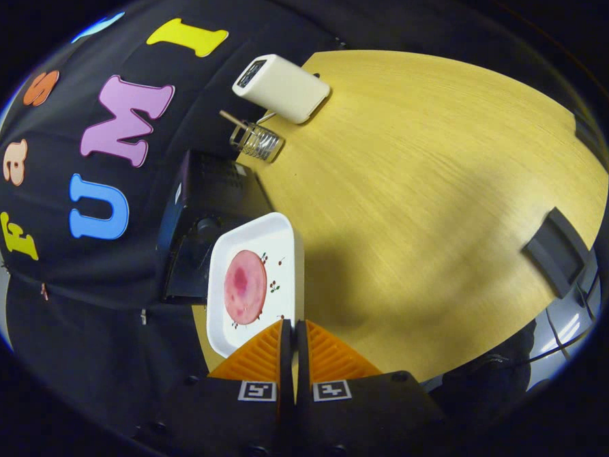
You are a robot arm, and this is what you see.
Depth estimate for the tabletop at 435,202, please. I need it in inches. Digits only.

8.5

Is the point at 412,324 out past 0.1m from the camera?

yes

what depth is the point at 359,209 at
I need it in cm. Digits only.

29.2

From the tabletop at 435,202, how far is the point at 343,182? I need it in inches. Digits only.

5.7

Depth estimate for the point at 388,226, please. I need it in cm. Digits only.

25.5

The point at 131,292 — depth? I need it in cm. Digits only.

83.7

